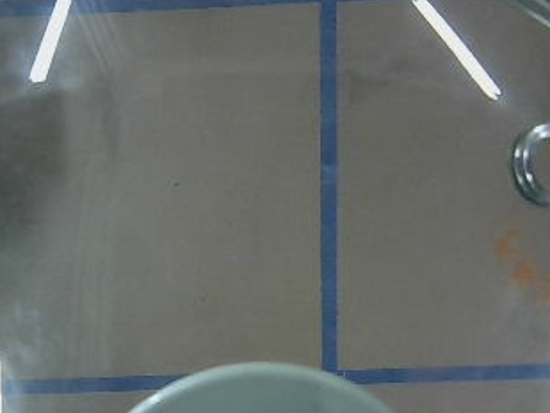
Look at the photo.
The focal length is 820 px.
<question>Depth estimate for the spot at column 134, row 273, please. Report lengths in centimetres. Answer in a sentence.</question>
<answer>The spot at column 134, row 273 sits 49.9 cm from the camera.</answer>
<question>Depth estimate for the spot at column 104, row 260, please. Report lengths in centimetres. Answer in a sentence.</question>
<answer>The spot at column 104, row 260 sits 49.1 cm from the camera.</answer>
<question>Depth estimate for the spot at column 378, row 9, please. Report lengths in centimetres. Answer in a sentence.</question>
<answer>The spot at column 378, row 9 sits 47.0 cm from the camera.</answer>
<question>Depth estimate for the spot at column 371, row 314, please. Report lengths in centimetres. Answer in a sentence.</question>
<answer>The spot at column 371, row 314 sits 52.1 cm from the camera.</answer>
